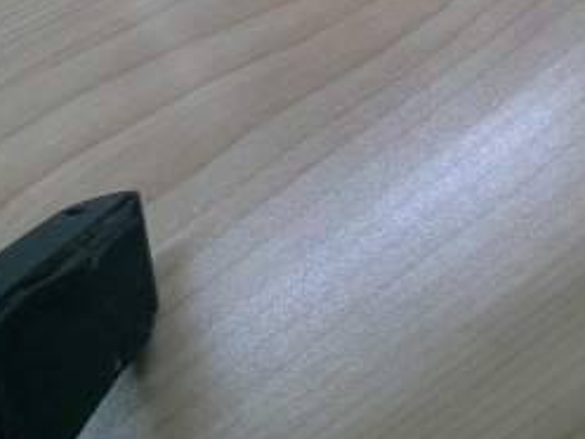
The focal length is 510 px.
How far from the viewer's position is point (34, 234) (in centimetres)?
7.5

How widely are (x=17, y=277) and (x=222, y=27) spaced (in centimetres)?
8.3

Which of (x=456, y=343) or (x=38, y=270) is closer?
(x=38, y=270)

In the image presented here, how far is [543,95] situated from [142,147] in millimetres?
89

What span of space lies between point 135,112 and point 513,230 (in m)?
0.085

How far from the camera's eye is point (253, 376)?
0.309ft

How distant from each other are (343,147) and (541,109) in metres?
0.045

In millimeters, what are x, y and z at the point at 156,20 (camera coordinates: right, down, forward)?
(-32, -48, 129)

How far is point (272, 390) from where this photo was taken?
3.65 inches

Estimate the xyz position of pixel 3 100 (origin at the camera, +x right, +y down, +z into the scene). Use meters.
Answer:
(-0.063, -0.026, 0.124)

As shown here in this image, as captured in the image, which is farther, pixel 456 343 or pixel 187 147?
pixel 187 147

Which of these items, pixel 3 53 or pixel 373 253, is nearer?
pixel 373 253

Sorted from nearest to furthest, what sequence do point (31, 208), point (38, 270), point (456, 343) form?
point (38, 270), point (456, 343), point (31, 208)

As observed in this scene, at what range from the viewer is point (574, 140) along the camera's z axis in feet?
0.340

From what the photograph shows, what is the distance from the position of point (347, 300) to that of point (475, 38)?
0.070 metres

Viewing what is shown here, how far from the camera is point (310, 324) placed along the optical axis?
96 mm

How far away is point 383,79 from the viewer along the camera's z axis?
115 mm

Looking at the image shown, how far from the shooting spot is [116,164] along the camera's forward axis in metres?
0.115

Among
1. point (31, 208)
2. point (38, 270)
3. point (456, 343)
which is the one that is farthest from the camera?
point (31, 208)

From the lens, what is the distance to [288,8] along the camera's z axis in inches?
4.98

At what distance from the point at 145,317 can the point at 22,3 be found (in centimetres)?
8.9

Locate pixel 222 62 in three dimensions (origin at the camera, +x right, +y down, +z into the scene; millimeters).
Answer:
(-15, -36, 122)

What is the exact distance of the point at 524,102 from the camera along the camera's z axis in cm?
10.9
